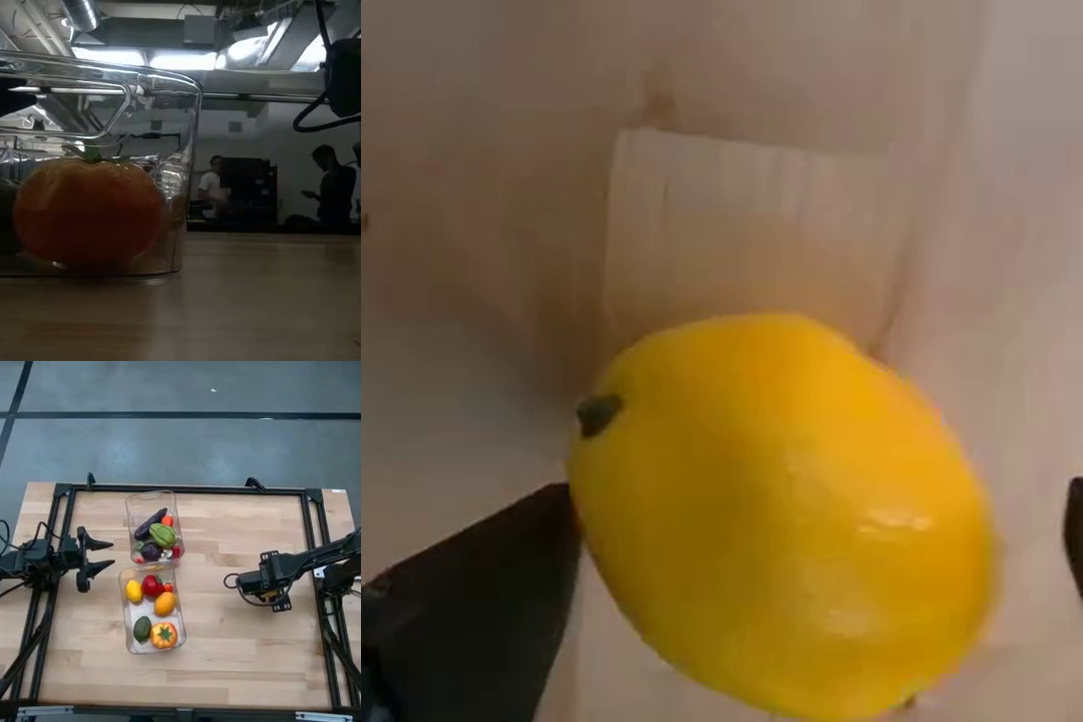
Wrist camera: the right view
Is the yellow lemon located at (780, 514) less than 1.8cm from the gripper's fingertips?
nope

